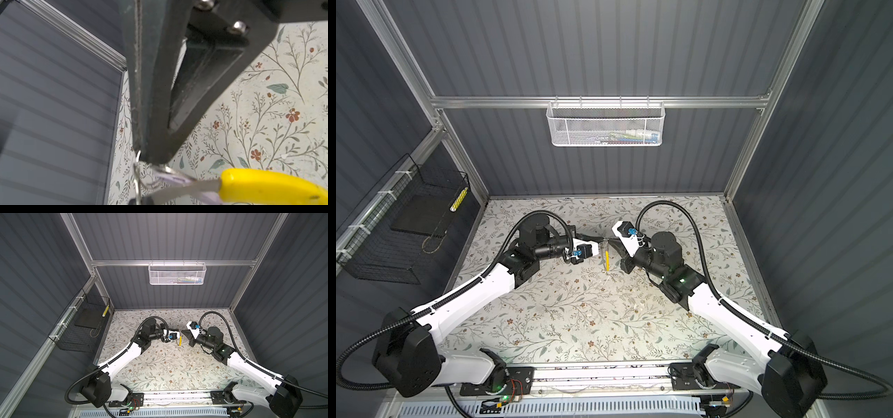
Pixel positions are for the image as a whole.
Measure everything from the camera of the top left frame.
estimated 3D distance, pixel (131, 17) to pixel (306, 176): 31.5 centimeters
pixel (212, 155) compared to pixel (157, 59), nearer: pixel (157, 59)
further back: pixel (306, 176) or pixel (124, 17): pixel (306, 176)
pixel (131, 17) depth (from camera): 8.7 centimeters
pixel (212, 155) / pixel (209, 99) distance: 32.9 centimeters
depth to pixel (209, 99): 10.3 centimeters
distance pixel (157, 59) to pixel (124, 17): 2.7 centimeters
